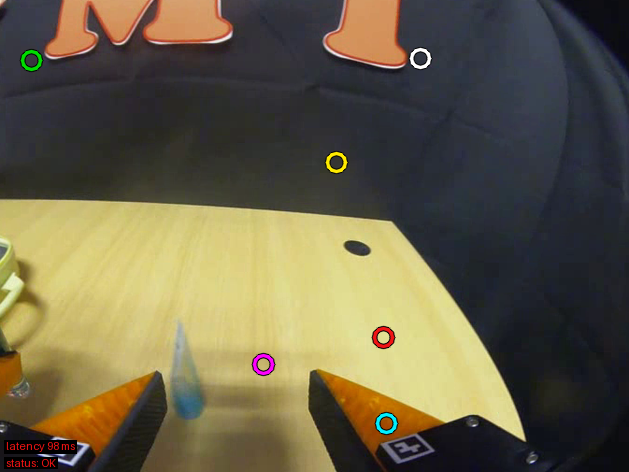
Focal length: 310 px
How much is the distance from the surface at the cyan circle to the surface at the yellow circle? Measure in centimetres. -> About 55.5 centimetres
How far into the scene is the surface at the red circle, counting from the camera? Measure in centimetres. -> About 36.4 centimetres
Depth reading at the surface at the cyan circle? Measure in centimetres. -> About 9.4 centimetres
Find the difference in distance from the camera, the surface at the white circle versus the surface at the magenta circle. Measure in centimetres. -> About 18.0 centimetres
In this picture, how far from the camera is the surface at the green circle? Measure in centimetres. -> About 28.5 centimetres
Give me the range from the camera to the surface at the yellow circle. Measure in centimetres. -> About 59.1 centimetres
